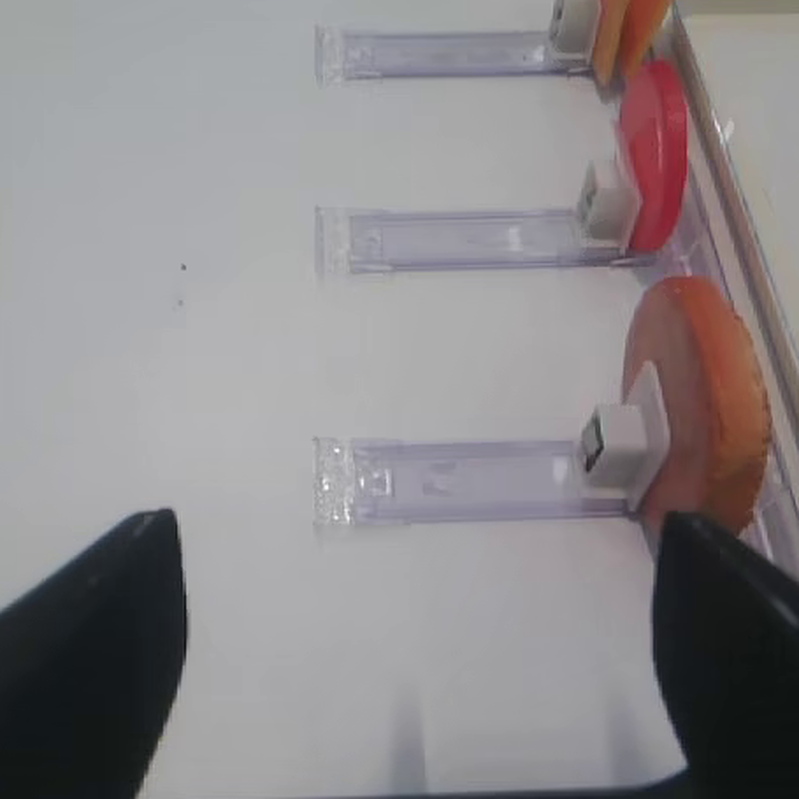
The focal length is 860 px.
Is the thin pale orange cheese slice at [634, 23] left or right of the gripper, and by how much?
11.7 centimetres to the right
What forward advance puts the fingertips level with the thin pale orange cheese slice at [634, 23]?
about 37.0 centimetres
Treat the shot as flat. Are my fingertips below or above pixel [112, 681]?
above
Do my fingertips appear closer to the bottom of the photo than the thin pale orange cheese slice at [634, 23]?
yes
